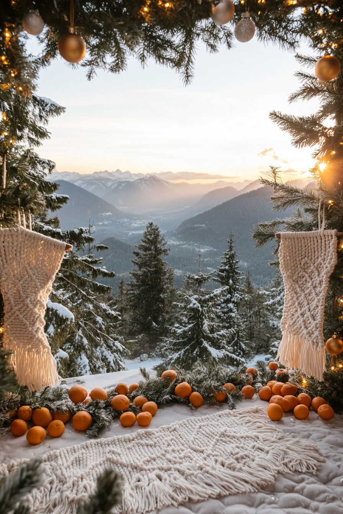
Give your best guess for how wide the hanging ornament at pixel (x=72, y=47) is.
0.3ft
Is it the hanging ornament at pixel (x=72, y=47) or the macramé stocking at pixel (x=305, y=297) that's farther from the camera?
the macramé stocking
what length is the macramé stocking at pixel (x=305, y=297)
1.7ft
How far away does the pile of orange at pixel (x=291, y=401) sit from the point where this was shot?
4.5ft
